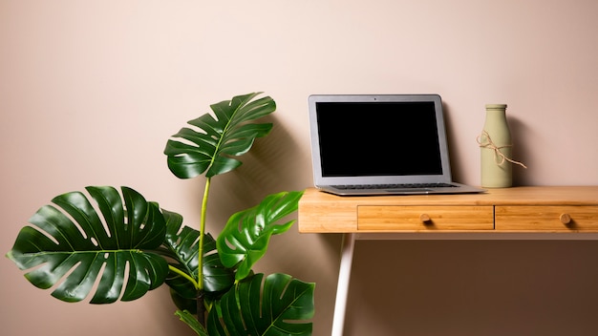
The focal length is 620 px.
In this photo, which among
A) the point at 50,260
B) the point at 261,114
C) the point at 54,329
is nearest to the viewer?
the point at 50,260

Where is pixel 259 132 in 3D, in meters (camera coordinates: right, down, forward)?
(-0.11, -0.10, 1.76)

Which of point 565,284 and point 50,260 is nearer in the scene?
point 50,260

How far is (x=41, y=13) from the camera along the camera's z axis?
203cm

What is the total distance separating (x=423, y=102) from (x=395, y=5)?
0.33 metres

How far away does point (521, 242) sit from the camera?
1.96 meters

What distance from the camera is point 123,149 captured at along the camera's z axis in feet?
6.70

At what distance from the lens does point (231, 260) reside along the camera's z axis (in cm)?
166

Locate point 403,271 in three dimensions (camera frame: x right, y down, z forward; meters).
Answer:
(0.34, 0.33, 1.99)

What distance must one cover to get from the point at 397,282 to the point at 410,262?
0.08 meters

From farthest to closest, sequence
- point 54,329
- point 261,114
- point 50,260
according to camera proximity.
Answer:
point 54,329 > point 261,114 > point 50,260

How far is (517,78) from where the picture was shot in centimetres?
195

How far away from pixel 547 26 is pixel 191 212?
1288 mm

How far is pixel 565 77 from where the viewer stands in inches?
76.4

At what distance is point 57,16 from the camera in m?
2.03

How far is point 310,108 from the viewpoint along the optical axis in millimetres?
1886

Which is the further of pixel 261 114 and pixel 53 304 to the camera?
pixel 53 304

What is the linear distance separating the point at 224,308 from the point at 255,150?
587 millimetres

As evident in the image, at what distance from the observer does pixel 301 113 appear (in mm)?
1993

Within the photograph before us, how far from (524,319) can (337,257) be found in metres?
0.63

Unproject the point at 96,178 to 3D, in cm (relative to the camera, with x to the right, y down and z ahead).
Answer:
(-67, 4, 205)

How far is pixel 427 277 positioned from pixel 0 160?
1.46 meters
